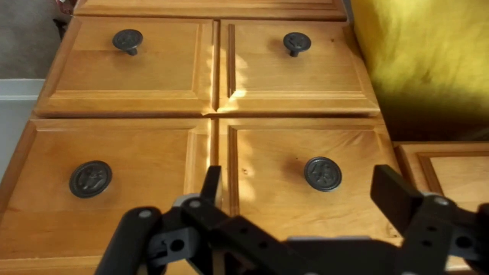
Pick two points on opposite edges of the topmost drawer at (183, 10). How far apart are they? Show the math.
Actual size ~ 34.4 cm
Opposite edges: (75, 10), (344, 10)
Apparent size = 344 - 75 = 269 px
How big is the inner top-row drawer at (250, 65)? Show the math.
Actual size ~ 34.8 cm
Opposite edges: (51, 66), (364, 65)
Apparent size = sqrt((364 - 51)**2 + (66 - 65)**2) = 313 px
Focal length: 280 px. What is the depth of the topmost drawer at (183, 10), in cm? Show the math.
Depth = focal length * actual size / apparent size = 280 * 34.4 / 269 = 35.8 cm
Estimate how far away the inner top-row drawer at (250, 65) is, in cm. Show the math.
Depth = focal length * actual size / apparent size = 280 * 34.8 / 313 = 31.1 cm
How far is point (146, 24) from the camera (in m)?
0.34
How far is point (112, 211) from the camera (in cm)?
22.2
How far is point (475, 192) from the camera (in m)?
0.24
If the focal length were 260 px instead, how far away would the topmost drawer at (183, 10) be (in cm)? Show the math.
Depth = focal length * actual size / apparent size = 260 * 34.4 / 269 = 33.2 cm
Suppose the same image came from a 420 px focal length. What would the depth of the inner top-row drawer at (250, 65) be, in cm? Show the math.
Depth = focal length * actual size / apparent size = 420 * 34.8 / 313 = 46.7 cm
